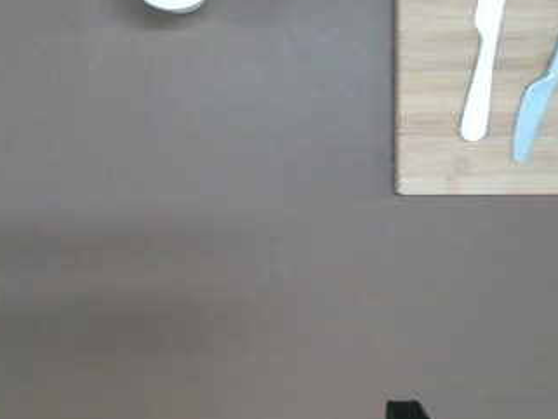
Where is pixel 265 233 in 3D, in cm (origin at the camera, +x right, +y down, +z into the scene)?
(-1.4, 2.2, 64.0)

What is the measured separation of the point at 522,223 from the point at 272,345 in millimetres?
264

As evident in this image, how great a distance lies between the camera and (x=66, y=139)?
61.6 centimetres

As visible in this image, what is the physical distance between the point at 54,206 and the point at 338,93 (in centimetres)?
28.6

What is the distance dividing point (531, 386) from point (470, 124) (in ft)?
0.86

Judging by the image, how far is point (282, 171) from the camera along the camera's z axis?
63.4 centimetres

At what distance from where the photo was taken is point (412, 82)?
2.040 feet

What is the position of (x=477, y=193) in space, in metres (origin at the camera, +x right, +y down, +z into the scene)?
(0.183, -0.016, 0.640)

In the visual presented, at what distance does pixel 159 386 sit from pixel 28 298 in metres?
0.15

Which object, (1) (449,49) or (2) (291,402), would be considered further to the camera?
(2) (291,402)

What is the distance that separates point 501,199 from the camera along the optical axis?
65.1 cm

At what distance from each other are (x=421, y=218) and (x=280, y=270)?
14.2cm

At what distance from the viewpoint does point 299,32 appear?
0.62 m

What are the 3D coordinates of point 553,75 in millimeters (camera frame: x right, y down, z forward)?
(251, -124, 627)

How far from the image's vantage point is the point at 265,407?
661 mm

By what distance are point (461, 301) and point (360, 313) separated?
0.10 m

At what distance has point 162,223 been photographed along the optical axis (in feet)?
2.07

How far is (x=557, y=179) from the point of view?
2.110 feet

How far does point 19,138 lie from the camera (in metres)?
0.61
